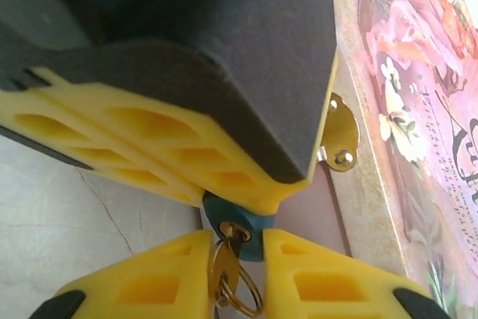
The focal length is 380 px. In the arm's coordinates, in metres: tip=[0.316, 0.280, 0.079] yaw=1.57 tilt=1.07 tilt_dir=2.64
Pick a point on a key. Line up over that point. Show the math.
Key: at (224, 261)
Where the gripper would land: (237, 250)
Gap right in the image ≈ -0.005 m
Gap up in the image ≈ -0.003 m
Image right, in the arm's axes = (cos(yaw), sin(yaw)) = (cos(1.57), sin(1.57)) = (0.001, 1.000)
Image up, in the arm's axes = (-sin(yaw), cos(yaw)) = (-1.000, 0.001)
Move = gap right × image right + gap up × image up = -0.005 × (0.001, 1.000) + (-0.003) × (-1.000, 0.001) = (0.003, -0.005) m
Goal = tip + move = (0.316, 0.280) + (0.003, -0.005) = (0.319, 0.275) m
Distance to move = √(0.003² + (-0.005)²) = 0.006 m
Already lined up (within 0.02 m)? 0.006 < 0.02, so yes
